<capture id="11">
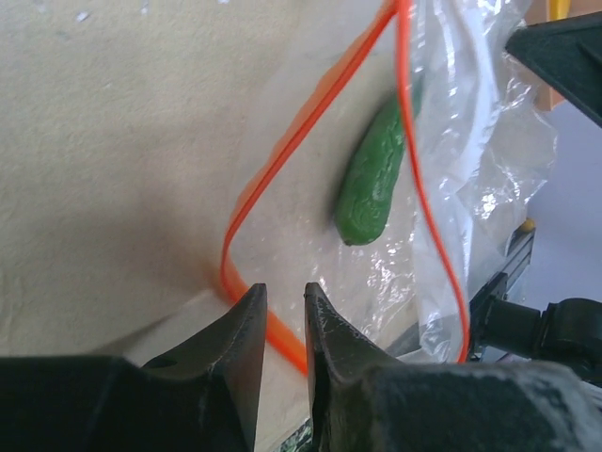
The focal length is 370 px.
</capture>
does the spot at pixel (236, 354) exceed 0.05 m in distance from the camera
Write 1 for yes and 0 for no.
1
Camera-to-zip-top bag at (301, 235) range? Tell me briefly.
Close to 0.196 m.
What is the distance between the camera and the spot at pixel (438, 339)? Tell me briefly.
Roughly 0.385 m from the viewpoint.
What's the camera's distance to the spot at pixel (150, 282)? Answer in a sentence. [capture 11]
That's 0.135 m.
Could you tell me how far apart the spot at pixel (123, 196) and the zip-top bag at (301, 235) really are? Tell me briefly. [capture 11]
Best guess: 0.095 m.
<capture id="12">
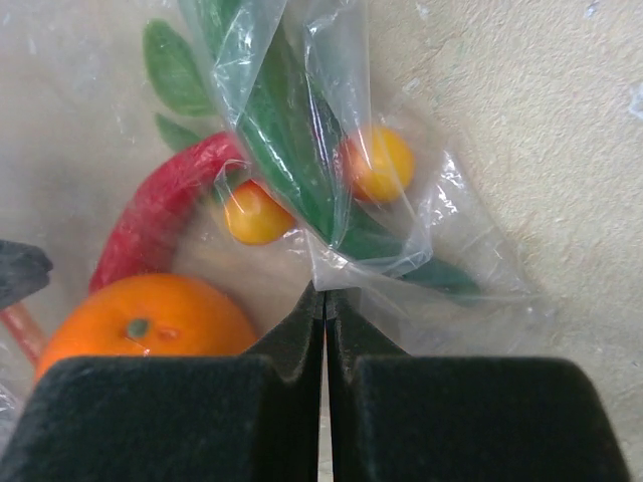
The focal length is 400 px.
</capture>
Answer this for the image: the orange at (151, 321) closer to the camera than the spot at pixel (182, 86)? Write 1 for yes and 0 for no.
1
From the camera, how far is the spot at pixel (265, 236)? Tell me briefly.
About 0.148 m from the camera.
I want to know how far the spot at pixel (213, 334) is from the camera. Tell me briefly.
0.136 m.
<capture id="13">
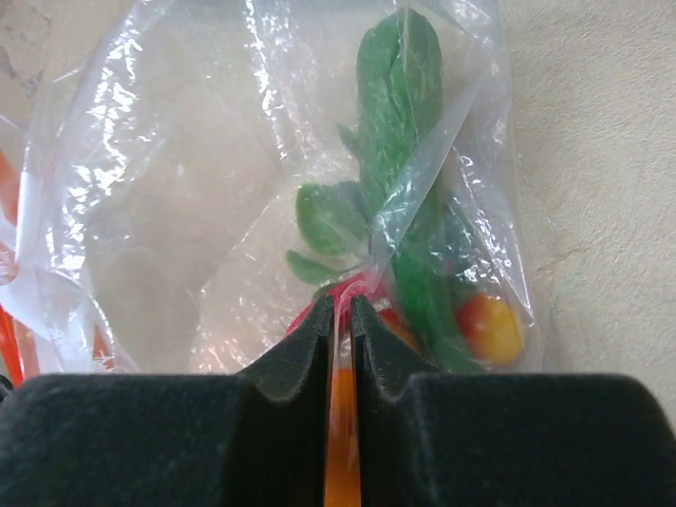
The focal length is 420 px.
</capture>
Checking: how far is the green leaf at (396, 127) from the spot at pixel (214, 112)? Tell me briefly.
Straight line: 0.119 m.
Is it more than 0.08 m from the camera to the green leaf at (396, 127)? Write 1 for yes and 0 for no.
1
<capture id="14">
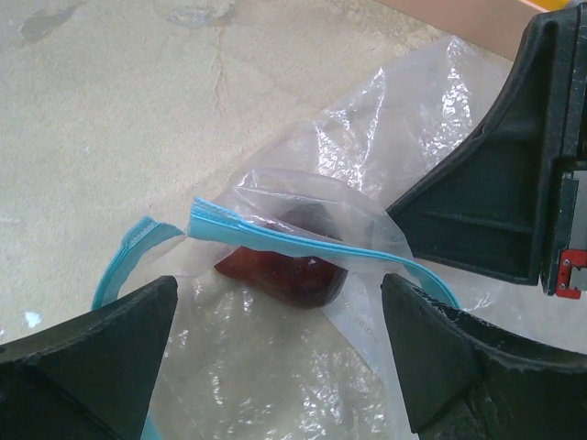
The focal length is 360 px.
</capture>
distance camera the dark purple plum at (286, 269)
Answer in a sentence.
Its depth is about 0.164 m.
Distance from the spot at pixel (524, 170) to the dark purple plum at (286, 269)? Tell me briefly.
Best guess: 0.105 m.
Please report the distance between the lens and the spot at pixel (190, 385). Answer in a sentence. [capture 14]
It's roughly 0.159 m from the lens.
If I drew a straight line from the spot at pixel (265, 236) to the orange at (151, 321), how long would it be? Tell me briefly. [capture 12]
Somewhere around 0.049 m.
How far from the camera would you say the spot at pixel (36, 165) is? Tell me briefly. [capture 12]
Approximately 0.214 m.
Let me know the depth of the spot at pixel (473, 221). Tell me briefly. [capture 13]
Roughly 0.154 m from the viewpoint.
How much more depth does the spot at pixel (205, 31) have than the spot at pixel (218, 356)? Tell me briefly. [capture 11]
0.056 m more distance.
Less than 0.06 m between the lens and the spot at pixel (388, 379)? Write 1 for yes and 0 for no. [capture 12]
1
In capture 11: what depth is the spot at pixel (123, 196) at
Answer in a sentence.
The spot at pixel (123, 196) sits about 0.123 m away.
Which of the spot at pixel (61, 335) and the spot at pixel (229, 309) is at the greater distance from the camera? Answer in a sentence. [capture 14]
The farther one is the spot at pixel (229, 309).
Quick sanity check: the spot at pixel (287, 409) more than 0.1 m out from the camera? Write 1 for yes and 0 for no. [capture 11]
1
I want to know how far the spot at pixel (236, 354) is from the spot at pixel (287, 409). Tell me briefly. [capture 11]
Roughly 0.147 m in a straight line.
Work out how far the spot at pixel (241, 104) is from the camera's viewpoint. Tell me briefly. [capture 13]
About 0.209 m from the camera.
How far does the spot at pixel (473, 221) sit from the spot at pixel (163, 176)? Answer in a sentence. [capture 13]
I get 0.177 m.
